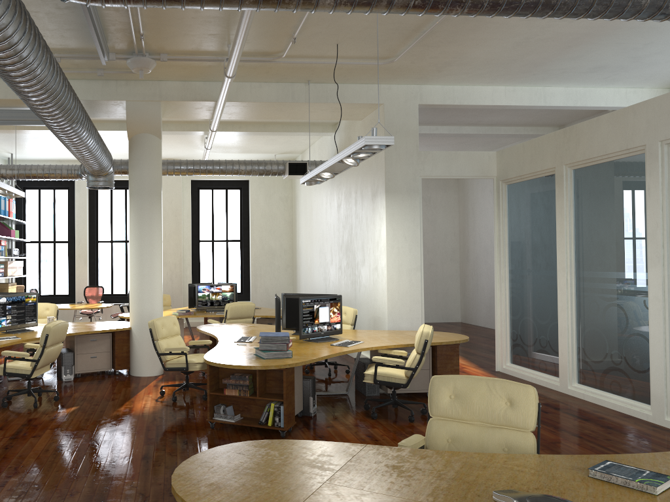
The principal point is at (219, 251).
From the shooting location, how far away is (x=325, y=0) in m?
3.70

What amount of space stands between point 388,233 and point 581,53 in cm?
342

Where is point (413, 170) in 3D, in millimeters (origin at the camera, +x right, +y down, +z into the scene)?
(2981, -1241, 8910)

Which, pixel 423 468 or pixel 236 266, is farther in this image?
pixel 236 266

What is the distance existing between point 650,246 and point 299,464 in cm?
540

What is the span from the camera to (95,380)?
8.59 meters

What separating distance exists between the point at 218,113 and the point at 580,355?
233 inches

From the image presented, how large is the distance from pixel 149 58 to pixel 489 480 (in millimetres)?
6295

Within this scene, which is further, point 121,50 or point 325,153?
point 325,153

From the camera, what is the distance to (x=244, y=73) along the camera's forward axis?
833cm

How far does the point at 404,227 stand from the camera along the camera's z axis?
8.88 meters

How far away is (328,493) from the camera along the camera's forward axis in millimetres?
2494

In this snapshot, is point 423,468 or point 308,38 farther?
point 308,38

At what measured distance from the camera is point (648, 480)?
2510mm

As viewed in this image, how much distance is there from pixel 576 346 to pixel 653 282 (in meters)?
1.56

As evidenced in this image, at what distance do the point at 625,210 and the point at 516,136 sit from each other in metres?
6.05

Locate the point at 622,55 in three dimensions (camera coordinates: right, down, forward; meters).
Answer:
(5.37, -2.61, 7.72)

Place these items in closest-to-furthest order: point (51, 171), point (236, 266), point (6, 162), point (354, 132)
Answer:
point (354, 132), point (51, 171), point (6, 162), point (236, 266)

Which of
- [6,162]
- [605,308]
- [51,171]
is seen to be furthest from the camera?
[6,162]

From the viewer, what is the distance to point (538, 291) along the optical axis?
8.12 meters

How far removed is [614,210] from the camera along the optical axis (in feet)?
22.0

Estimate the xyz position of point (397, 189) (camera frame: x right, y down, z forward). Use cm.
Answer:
(273, -94, 889)

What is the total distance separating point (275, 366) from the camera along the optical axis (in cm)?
556
